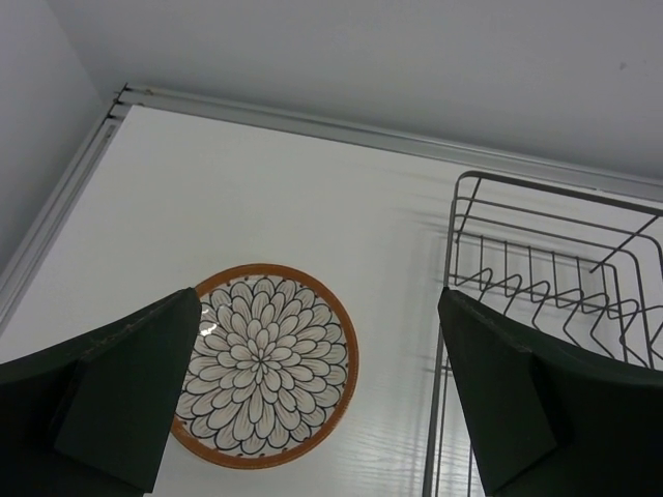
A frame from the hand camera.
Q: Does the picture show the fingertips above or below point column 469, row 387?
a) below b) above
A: b)
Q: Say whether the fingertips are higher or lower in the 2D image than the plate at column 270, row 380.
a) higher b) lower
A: a)
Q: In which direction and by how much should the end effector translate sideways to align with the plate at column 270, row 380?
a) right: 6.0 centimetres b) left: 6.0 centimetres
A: b)
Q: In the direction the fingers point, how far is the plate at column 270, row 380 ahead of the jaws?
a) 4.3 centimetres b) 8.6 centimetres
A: b)
